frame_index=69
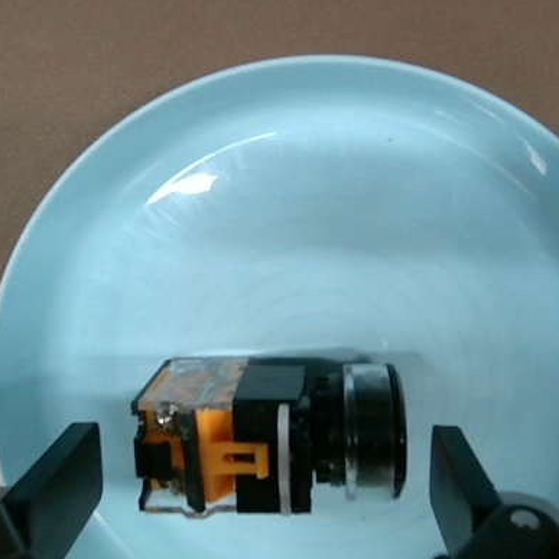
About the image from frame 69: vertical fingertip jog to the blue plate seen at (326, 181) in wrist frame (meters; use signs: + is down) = -0.080
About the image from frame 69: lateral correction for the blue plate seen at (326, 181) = right
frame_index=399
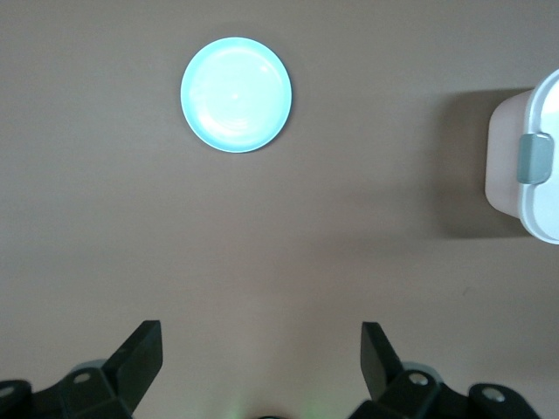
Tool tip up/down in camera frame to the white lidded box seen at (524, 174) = up
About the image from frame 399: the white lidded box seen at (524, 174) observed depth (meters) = 0.444
